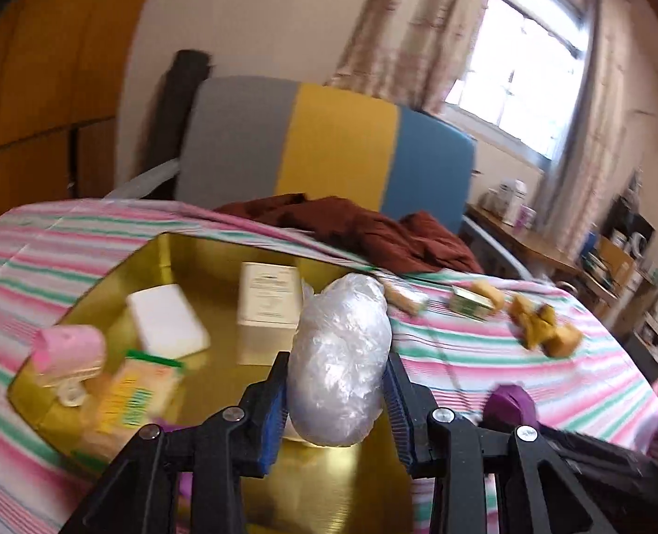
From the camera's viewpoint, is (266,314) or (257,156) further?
(257,156)

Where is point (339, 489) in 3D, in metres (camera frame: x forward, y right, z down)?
(0.156, 0.006, 0.155)

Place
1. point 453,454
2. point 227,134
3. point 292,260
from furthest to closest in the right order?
point 227,134 > point 292,260 > point 453,454

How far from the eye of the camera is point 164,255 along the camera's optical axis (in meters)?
0.318

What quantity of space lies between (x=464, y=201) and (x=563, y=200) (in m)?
0.857

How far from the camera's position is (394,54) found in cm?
93.8

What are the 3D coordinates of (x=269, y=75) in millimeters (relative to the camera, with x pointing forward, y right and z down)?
(1006, -257, -818)

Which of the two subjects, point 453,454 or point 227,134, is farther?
point 227,134

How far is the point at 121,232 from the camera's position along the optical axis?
15.23 inches

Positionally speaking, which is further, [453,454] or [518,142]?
[518,142]

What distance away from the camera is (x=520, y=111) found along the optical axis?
123.5 cm

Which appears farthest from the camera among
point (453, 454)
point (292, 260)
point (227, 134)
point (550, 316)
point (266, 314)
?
point (227, 134)

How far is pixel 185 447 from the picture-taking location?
6.1 cm

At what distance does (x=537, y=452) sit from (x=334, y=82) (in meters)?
1.279

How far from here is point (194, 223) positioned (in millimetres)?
454

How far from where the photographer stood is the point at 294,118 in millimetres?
900

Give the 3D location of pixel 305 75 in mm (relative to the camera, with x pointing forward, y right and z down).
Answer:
(1023, -106, -818)

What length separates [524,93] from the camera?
1.179 m

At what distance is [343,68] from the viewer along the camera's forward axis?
99.6 cm

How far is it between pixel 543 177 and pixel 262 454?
1.943m

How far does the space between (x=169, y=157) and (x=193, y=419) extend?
1070 millimetres

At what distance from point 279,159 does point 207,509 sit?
997 millimetres

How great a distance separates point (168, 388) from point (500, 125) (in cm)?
179.4
